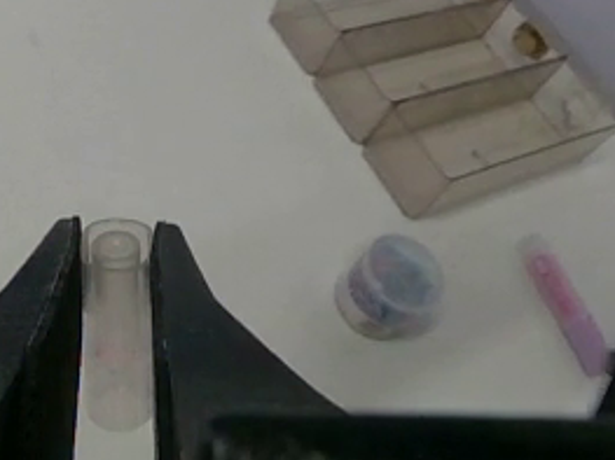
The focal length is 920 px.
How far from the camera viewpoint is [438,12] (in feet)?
2.84

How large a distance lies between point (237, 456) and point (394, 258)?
0.64 m

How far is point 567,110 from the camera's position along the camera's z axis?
2.951ft

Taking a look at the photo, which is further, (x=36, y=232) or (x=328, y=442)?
(x=36, y=232)

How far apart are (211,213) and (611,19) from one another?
1.631 ft

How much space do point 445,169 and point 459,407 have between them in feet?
0.73

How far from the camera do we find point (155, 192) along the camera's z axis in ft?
2.22

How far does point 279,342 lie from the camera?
0.66m

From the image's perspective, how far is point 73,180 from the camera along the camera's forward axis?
65.3 centimetres

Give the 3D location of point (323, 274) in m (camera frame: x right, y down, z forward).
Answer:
(0.010, 0.032, 0.704)

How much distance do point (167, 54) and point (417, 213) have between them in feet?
0.80

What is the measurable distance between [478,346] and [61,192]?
332 mm

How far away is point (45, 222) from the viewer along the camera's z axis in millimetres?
625

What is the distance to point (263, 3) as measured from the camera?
0.84 metres

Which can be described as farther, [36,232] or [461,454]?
[36,232]

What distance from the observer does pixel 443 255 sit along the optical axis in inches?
30.09

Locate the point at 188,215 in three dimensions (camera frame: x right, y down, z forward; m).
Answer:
(-0.089, -0.011, 0.680)

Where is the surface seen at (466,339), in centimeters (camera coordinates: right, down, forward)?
(11.6, 8.0, 72.8)

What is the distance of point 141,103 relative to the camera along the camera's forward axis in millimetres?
718

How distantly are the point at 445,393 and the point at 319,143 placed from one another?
22.6cm
